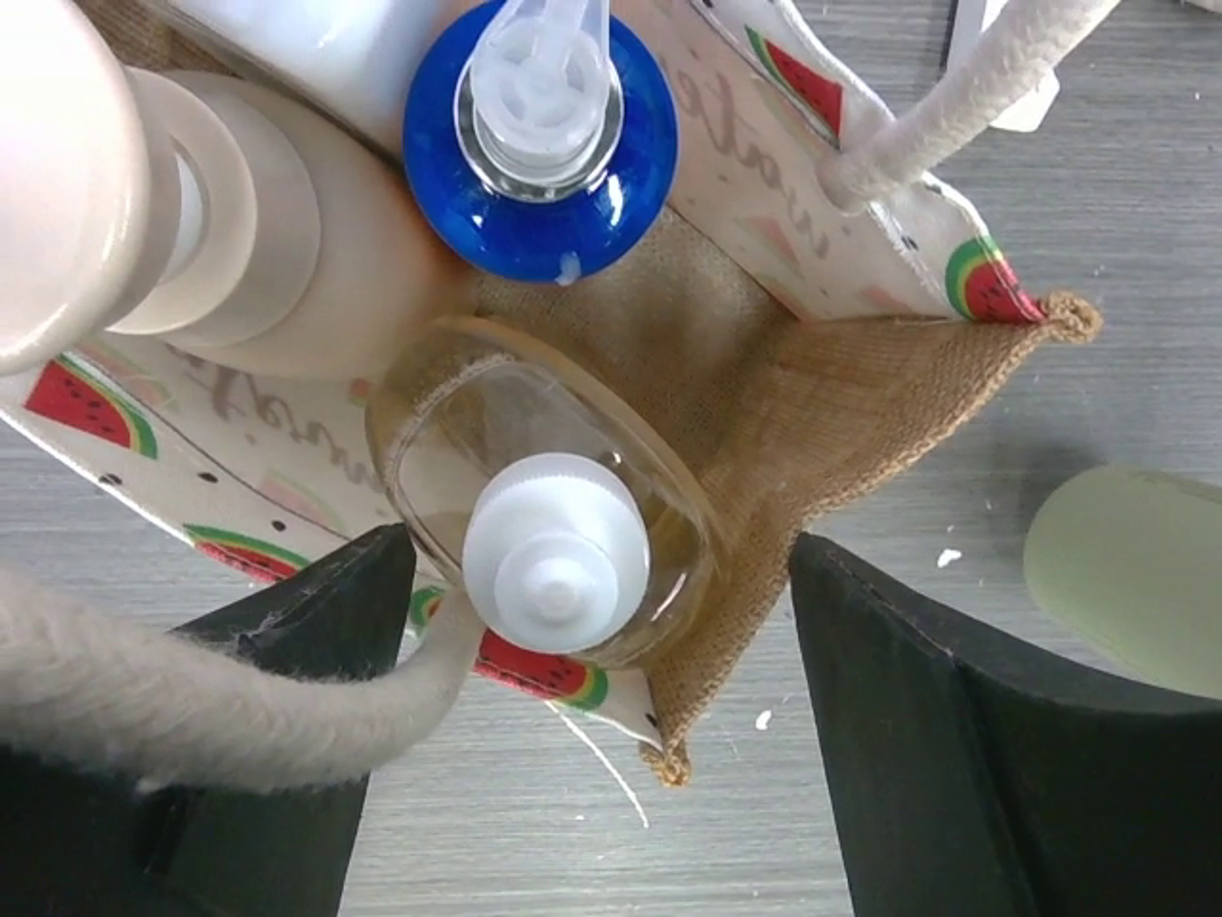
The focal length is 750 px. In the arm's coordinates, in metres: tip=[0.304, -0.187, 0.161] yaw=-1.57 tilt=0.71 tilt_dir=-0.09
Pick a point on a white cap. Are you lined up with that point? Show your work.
White cap: at (554, 564)
Where the gripper would land, going straight down: (599, 547)
Gap right in the image ≈ -0.009 m
Gap up in the image ≈ 0.008 m (measured in the arm's xy plane; from this camera angle, the point appears below the landing spot)
Image right, in the arm's axes = (cos(yaw), sin(yaw)) = (cos(-1.57), sin(-1.57)) = (0.001, -1.000)
Image up, in the arm's axes = (-sin(yaw), cos(yaw)) = (1.000, 0.001)
Move = gap right · image right + gap up · image up = -0.009 · (0.001, -1.000) + 0.008 · (1.000, 0.001) = (0.008, 0.009) m
Target = tip + move = (0.304, -0.187) + (0.008, 0.009) = (0.312, -0.178) m
Length of the move = √(0.008² + 0.009²) = 0.012 m
Lined up (within 0.02 m)? 0.012 < 0.02, so yes
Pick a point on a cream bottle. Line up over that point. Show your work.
Cream bottle: at (287, 230)
Where the gripper would land, going straight down: (599, 547)
Gap right in the image ≈ -0.056 m
Gap up in the image ≈ 0.059 m
Image right, in the arm's axes = (cos(yaw), sin(yaw)) = (cos(-1.57), sin(-1.57)) = (0.001, -1.000)
Image up, in the arm's axes = (-sin(yaw), cos(yaw)) = (1.000, 0.001)
Move = gap right · image right + gap up · image up = -0.056 · (0.001, -1.000) + 0.059 · (1.000, 0.001) = (0.059, 0.056) m
Target = tip + move = (0.304, -0.187) + (0.059, 0.056) = (0.363, -0.131) m
Length of the move = √(0.059² + 0.056²) = 0.081 m
Lined up to begin with (within 0.02 m)? 0.081 ≥ 0.02, so no
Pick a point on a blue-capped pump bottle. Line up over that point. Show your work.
Blue-capped pump bottle: at (539, 144)
Where the gripper would land, going straight down: (599, 547)
Gap right in the image ≈ -0.011 m
Gap up in the image ≈ 0.069 m
Image right, in the arm's axes = (cos(yaw), sin(yaw)) = (cos(-1.57), sin(-1.57)) = (0.001, -1.000)
Image up, in the arm's axes = (-sin(yaw), cos(yaw)) = (1.000, 0.001)
Move = gap right · image right + gap up · image up = -0.011 · (0.001, -1.000) + 0.069 · (1.000, 0.001) = (0.069, 0.011) m
Target = tip + move = (0.304, -0.187) + (0.069, 0.011) = (0.373, -0.176) m
Length of the move = √(0.069² + 0.011²) = 0.070 m
Lined up to begin with (within 0.02 m)? 0.070 ≥ 0.02, so no
